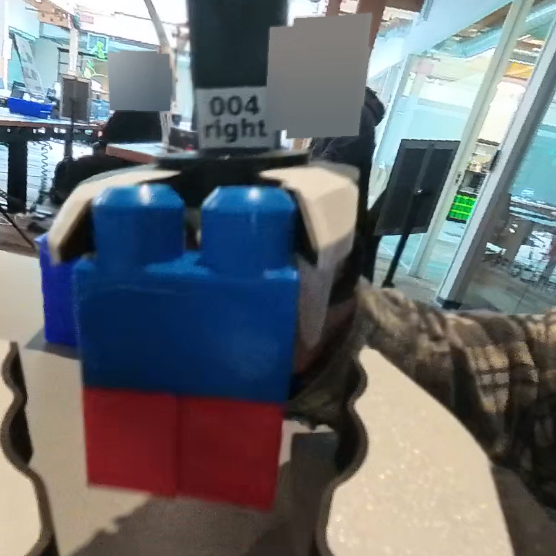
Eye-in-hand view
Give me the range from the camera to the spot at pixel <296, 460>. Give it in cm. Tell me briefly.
The distance between the lens and the spot at pixel <296, 460> is 38.7 cm.

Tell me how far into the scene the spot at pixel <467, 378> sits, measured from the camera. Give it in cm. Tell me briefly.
In camera coordinates, the spot at pixel <467, 378> has a depth of 40.4 cm.

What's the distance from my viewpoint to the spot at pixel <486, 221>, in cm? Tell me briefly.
From the lens, the spot at pixel <486, 221> is about 424.3 cm away.

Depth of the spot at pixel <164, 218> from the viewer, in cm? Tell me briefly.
The spot at pixel <164, 218> is at a depth of 14.0 cm.

